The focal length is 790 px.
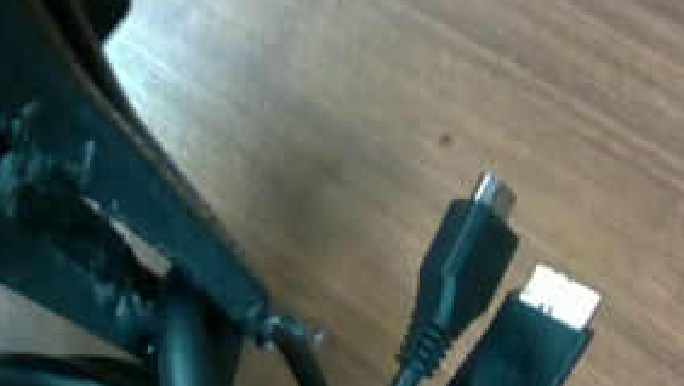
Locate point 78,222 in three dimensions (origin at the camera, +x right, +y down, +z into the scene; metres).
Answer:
(-0.029, 0.003, 0.083)

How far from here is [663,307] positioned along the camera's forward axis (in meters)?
0.257

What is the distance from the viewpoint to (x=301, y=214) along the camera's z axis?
0.863 ft

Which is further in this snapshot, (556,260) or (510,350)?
(556,260)

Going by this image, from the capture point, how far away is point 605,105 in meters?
0.282

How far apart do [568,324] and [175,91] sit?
0.576 ft

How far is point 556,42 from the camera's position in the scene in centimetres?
28.9

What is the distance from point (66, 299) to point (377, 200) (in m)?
0.189

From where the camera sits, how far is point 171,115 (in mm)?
275

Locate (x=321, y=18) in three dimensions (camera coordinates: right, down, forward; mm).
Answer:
(-9, -61, 291)

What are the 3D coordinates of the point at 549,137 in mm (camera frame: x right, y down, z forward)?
(65, -17, 276)

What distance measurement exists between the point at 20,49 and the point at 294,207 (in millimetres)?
192

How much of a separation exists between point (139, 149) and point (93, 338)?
180mm

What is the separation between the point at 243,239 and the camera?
0.259 meters

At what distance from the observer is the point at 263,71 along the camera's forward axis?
282 mm

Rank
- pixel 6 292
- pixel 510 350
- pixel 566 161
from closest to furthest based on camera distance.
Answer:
pixel 510 350, pixel 6 292, pixel 566 161

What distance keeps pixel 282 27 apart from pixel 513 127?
86 millimetres

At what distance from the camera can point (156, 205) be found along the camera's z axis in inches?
3.25

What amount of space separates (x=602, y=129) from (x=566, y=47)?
31 millimetres

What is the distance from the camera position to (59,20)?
0.106 m

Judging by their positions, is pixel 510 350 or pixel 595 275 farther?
pixel 595 275

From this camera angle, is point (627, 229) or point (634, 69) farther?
point (634, 69)

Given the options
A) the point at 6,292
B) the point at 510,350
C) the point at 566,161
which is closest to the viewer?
the point at 510,350
